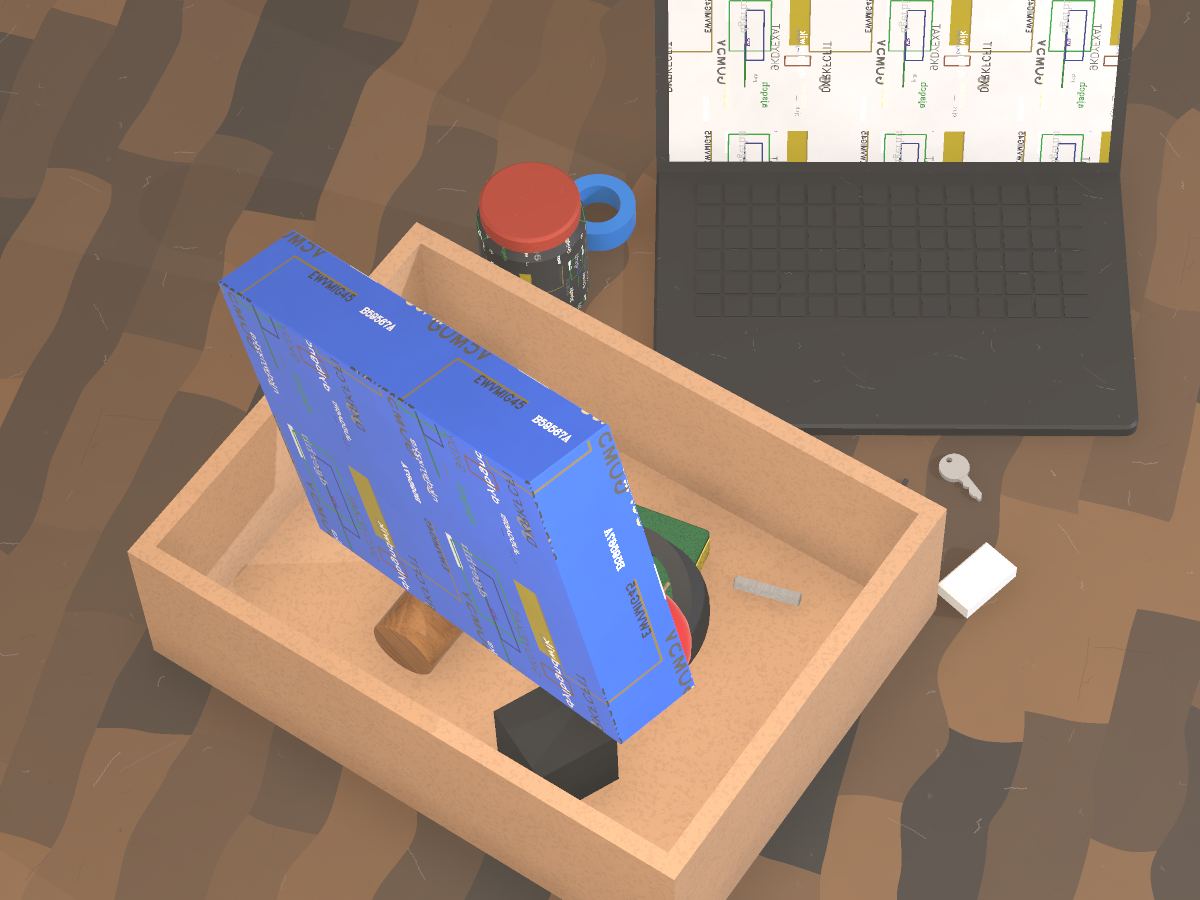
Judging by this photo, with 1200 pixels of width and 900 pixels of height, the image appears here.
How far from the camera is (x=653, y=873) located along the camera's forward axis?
196.4cm

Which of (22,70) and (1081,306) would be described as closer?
(1081,306)

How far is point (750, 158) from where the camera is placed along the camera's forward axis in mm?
2360

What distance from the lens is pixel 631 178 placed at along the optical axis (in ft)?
7.817

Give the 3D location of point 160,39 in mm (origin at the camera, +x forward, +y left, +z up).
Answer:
(2463, 316, 296)

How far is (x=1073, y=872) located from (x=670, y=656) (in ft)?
1.060

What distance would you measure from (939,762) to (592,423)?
422mm

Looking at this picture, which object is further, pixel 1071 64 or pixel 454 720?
pixel 1071 64

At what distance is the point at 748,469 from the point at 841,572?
9.4cm

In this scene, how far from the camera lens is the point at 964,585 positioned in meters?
2.179

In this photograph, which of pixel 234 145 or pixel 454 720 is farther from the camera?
pixel 234 145

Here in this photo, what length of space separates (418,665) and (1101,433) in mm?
478

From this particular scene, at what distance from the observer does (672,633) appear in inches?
75.71

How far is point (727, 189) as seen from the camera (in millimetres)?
2359

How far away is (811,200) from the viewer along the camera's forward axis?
92.59 inches

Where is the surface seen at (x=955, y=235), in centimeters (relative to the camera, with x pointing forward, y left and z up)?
(233.2, -24.2, 14.6)

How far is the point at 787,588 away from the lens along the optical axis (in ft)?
7.196

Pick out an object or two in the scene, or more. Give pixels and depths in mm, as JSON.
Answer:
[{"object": "key", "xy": [958, 473], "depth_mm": 2237}]
